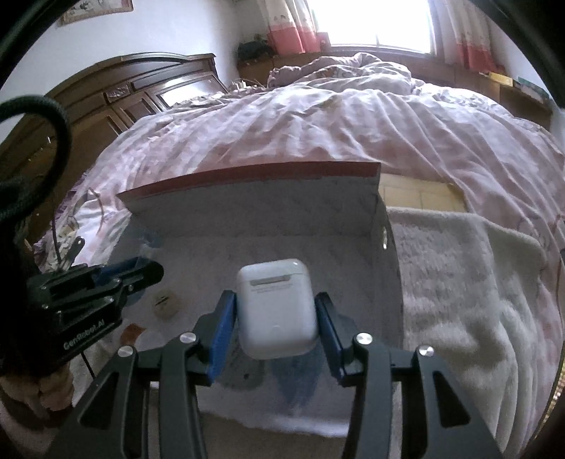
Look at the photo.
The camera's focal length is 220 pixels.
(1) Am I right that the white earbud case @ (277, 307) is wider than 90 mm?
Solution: No
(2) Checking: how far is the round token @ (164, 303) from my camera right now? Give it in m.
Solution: 0.193 m
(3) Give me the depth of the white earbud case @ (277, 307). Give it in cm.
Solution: 10.5 cm
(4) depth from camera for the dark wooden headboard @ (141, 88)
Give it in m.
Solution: 0.871 m
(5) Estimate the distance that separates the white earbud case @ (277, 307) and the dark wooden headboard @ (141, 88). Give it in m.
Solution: 1.460 m
